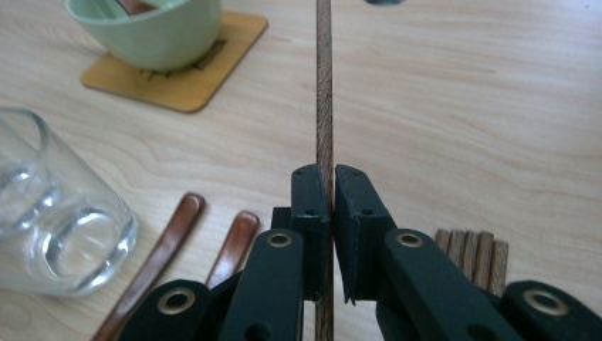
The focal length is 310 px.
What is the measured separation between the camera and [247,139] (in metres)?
0.230

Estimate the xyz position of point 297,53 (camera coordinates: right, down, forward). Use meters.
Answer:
(-0.002, -0.107, 0.281)

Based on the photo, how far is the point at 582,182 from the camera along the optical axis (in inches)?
7.26

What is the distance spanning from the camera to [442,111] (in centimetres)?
22.6

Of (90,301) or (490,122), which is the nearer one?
(90,301)

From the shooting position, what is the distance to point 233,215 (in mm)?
197

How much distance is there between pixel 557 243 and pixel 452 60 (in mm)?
159

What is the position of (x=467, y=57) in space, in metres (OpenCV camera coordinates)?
(0.140, -0.094, 0.256)

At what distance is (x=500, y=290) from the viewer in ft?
0.495

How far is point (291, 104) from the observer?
24.5 cm

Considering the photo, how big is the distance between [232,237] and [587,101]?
0.858ft

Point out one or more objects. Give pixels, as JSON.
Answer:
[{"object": "thin dark wooden stick", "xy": [324, 85]}]

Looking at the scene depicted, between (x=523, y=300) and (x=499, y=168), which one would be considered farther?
(x=499, y=168)

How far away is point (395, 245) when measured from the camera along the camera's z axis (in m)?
0.068

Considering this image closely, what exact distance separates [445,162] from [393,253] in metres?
0.157

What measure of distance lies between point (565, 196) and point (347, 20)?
231mm

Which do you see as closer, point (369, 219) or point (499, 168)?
point (369, 219)

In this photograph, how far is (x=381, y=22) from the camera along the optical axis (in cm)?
29.5
